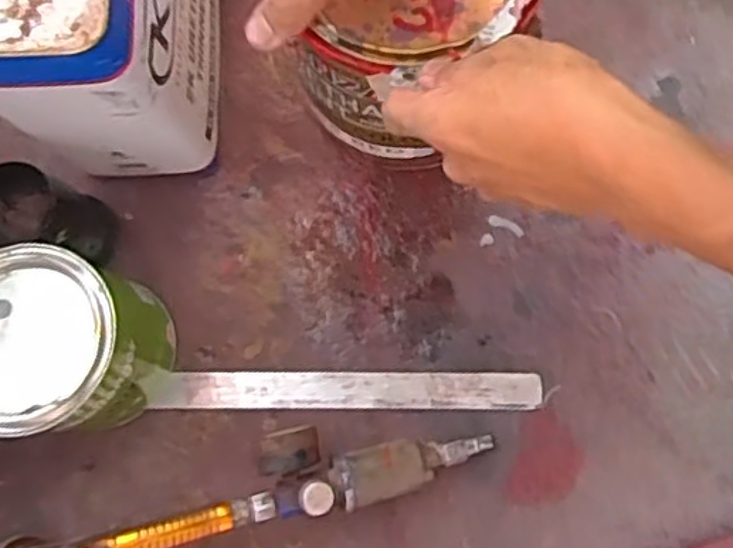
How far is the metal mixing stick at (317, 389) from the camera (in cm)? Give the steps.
Edges: (140, 389), (544, 389)
Actual size ~ 29.2 cm
Size in the image = 544 - 140 = 404 px
Focal length ~ 820 px
Depth = focal length * actual size / size in the image = 820 * 29.2 / 404 = 59.3 cm
